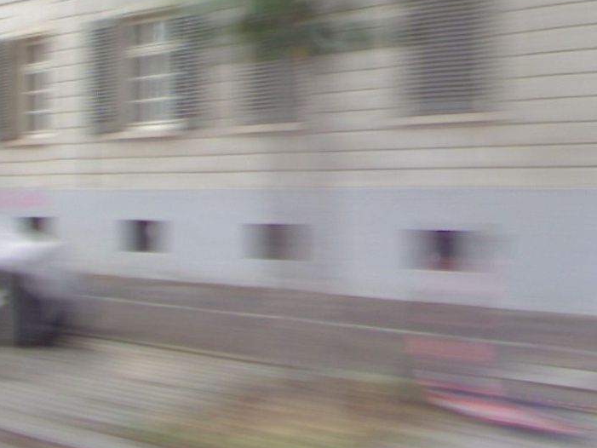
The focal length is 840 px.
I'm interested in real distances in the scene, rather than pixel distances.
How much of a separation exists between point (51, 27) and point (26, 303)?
755cm

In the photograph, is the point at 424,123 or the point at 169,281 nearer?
the point at 424,123

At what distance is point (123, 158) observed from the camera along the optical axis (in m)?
13.1

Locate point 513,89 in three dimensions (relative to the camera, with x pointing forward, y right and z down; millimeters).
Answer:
(8901, 2358, -1414)

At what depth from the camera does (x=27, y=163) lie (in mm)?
14968

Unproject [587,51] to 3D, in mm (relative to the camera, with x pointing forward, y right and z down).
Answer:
(8297, 2992, -1718)

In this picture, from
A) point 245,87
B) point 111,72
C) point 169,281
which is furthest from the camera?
point 111,72

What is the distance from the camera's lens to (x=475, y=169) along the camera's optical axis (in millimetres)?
9236

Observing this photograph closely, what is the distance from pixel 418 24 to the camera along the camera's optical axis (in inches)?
386

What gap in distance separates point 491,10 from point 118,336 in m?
5.08

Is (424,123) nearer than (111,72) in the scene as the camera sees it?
Yes

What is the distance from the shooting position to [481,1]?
9253 millimetres

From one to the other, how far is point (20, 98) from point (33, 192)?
1.65 metres

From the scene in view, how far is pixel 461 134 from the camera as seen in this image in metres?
9.33

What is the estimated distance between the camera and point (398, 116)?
9.81m

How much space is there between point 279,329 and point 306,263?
3.00m

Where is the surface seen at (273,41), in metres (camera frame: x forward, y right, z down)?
(5.39, -0.15, -1.13)

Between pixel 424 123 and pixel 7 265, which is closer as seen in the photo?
pixel 7 265

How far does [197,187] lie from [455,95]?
4241mm

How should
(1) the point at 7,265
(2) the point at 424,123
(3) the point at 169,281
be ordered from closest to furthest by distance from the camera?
(1) the point at 7,265, (2) the point at 424,123, (3) the point at 169,281

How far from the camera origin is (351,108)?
10.3 meters

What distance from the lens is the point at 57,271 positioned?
25.6ft

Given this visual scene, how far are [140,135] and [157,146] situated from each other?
355 millimetres
